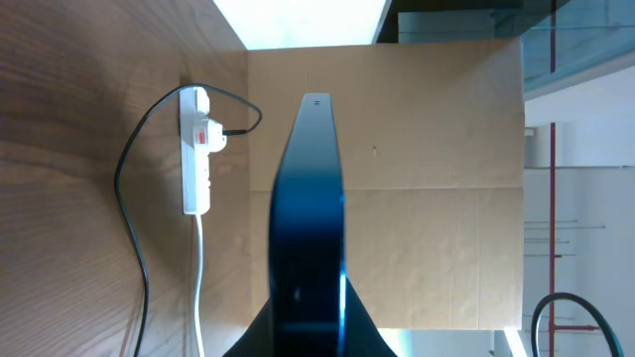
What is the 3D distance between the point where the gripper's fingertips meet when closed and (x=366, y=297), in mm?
919

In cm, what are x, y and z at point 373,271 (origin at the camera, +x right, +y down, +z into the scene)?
(15.7, 27.0, 94.1)

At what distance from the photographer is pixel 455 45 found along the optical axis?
2.925 ft

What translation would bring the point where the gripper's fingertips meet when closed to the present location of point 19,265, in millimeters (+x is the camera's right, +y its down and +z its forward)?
(-225, 31, 145)

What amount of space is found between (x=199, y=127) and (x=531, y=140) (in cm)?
334.1

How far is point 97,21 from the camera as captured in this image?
12.69 inches

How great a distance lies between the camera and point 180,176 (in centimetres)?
51.1

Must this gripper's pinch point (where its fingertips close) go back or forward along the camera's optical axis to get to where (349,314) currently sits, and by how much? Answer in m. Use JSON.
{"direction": "back", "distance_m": 0.026}

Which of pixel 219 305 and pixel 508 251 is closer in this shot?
pixel 219 305

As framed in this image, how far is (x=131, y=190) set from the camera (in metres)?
0.383

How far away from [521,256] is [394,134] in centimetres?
49.5

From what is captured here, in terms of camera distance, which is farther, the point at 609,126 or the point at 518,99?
the point at 609,126

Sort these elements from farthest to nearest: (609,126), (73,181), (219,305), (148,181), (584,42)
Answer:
(584,42) > (609,126) > (219,305) > (148,181) > (73,181)

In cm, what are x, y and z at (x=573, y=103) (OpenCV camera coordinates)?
(191.5, -56.5, 239.9)

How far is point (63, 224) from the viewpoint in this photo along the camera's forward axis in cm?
28.2

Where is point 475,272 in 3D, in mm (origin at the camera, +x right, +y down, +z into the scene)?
(444, 266, 912)

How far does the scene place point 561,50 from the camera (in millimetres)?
2921

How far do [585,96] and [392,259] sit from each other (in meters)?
2.293

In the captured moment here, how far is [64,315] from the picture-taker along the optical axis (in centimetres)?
28.2

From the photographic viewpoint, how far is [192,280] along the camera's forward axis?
0.555 meters

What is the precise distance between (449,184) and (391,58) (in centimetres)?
39.6

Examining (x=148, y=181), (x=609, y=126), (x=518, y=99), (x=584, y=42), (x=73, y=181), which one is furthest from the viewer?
(x=584, y=42)

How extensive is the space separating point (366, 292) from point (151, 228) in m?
0.688

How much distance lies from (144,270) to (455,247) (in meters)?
0.799

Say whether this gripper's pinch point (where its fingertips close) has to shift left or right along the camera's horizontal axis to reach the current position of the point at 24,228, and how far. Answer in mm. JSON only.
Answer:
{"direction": "left", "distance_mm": 225}

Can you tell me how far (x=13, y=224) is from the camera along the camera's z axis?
0.235 m

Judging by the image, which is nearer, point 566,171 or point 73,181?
point 73,181
